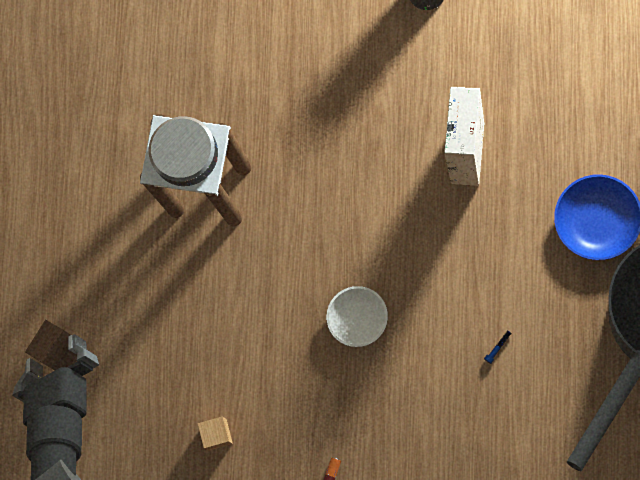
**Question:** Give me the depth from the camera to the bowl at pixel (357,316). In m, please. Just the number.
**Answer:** 2.64

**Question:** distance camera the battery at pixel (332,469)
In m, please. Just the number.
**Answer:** 2.60

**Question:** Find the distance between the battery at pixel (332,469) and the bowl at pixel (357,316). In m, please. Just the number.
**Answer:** 0.21

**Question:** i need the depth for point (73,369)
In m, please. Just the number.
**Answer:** 2.53

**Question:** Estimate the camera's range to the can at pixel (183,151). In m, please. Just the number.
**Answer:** 2.49

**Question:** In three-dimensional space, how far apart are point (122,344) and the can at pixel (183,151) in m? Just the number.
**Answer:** 0.33

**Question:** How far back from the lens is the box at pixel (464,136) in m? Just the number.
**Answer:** 2.50

